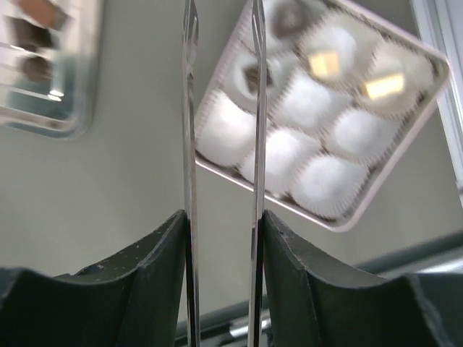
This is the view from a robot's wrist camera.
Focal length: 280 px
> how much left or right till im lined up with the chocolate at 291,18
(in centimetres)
Seen from the wrist camera, the chocolate at 291,18 is offset from the fingertips by 6.0 centimetres to the right.
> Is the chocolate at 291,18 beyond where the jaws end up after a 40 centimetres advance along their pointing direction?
no
